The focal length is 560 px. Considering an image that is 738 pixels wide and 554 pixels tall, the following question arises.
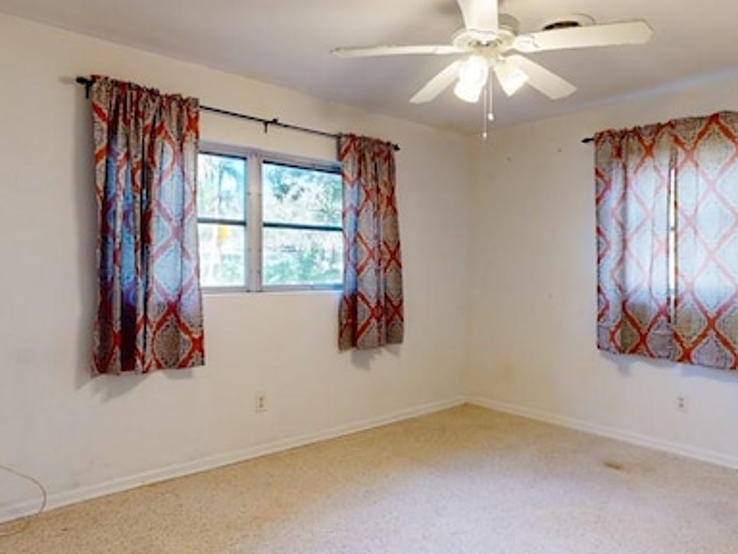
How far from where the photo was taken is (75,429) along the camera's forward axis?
9.83ft

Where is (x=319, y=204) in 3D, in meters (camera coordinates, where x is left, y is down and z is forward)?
(0.31, -0.50, 3.88)

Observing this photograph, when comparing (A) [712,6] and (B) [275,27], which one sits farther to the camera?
(B) [275,27]

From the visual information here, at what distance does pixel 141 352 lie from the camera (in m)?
3.02

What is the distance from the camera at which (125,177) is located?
2.95 meters

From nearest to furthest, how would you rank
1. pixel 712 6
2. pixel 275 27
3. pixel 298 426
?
pixel 712 6 < pixel 275 27 < pixel 298 426

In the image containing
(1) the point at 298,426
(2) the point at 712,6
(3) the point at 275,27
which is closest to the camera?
(2) the point at 712,6

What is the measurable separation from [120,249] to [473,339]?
112 inches

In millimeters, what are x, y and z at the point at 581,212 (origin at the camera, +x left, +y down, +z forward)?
(-1556, -470, 3874)

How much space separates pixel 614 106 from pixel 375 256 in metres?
1.96

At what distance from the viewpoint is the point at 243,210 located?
11.7 feet

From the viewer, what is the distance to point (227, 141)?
11.2 feet

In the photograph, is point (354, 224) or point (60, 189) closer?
point (60, 189)

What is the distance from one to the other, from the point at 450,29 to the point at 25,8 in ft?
6.28

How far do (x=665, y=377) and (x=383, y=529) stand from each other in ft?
6.88

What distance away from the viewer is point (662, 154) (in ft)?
10.7

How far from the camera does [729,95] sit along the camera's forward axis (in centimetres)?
305

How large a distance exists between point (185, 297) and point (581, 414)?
9.07 ft

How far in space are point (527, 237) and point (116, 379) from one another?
2.92 metres

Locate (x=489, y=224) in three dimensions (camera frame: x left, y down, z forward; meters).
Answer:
(-1.02, -0.45, 4.56)

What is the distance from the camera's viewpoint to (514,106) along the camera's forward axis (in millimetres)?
3812

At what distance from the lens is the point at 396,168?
4.22 metres

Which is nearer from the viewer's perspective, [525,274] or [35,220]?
[35,220]
